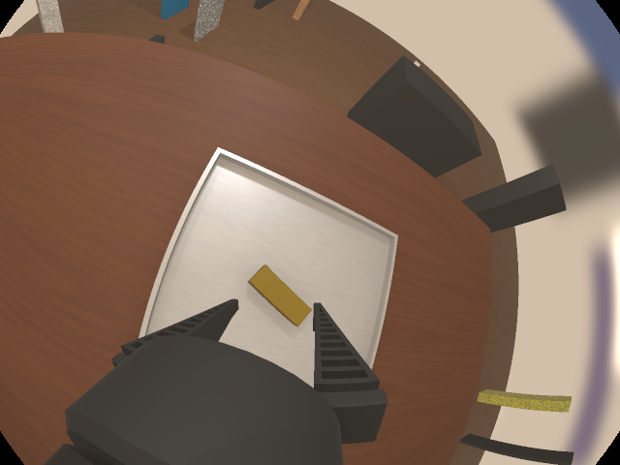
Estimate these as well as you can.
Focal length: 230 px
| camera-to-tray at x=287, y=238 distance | 22 cm |
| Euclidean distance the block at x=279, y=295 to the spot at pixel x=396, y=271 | 16 cm |
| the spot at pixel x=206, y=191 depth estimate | 20 cm |
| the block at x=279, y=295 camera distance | 19 cm |
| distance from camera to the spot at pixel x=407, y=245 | 30 cm |
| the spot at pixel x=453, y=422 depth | 28 cm |
